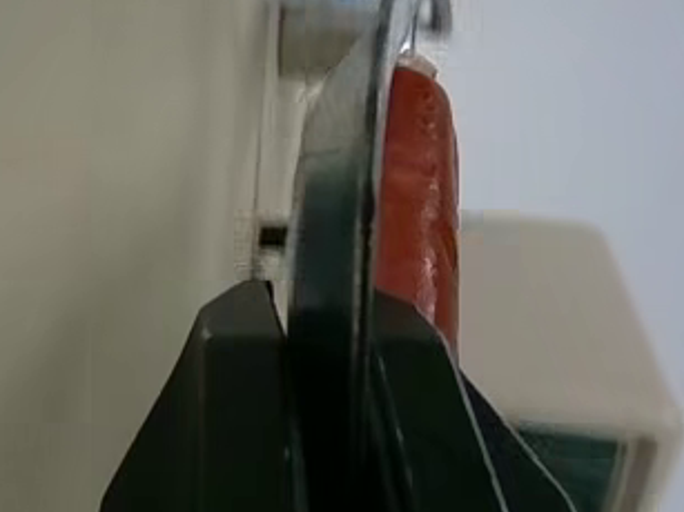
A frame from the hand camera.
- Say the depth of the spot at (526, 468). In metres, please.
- 0.068 metres.
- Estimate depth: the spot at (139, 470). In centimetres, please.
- 6.4 centimetres.
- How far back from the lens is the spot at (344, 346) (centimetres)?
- 6.9 centimetres.
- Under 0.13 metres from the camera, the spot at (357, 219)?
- Yes.
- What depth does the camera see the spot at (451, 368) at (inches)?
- 2.8 inches.
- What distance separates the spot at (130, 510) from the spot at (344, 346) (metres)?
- 0.020 metres.
